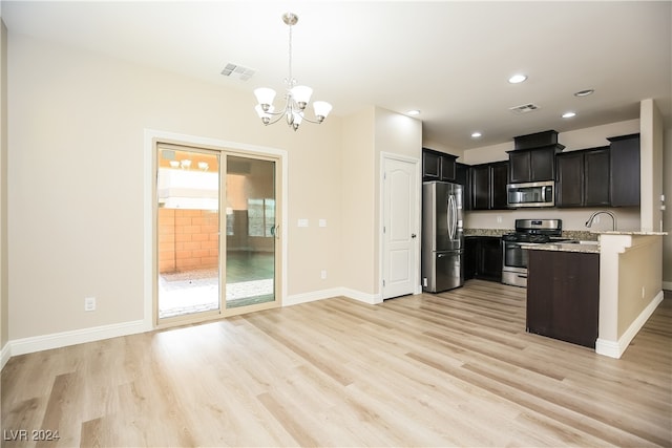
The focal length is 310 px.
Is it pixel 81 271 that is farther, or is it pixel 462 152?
pixel 462 152

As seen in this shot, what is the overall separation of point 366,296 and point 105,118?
3.80m

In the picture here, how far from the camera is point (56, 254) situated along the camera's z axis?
9.66ft

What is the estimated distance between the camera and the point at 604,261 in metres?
2.80

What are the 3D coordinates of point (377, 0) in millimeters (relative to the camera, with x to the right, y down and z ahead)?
(314, -1692, 2363)

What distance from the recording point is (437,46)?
117 inches

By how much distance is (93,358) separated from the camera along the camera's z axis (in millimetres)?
2730

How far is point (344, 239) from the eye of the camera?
5.00 meters

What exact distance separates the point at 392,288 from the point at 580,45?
11.7 ft

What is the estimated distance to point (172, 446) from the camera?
1.67 m

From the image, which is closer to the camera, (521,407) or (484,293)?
(521,407)

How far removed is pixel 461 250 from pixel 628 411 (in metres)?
3.71

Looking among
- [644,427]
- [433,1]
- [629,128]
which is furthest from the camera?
[629,128]

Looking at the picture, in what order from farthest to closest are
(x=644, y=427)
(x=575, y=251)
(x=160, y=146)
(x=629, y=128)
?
(x=629, y=128) > (x=160, y=146) > (x=575, y=251) > (x=644, y=427)

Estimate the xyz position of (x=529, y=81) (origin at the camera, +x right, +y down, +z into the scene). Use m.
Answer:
(2.29, -1.69, 3.69)

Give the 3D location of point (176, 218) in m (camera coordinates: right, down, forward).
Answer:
(-1.89, -0.06, 3.72)

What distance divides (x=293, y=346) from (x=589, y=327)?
2788 millimetres

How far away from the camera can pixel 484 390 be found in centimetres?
221

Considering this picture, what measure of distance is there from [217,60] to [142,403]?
123 inches

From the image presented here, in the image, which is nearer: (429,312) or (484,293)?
(429,312)

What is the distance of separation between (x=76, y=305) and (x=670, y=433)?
15.1 feet

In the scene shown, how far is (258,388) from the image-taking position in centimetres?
225

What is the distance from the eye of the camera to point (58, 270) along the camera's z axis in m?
2.95
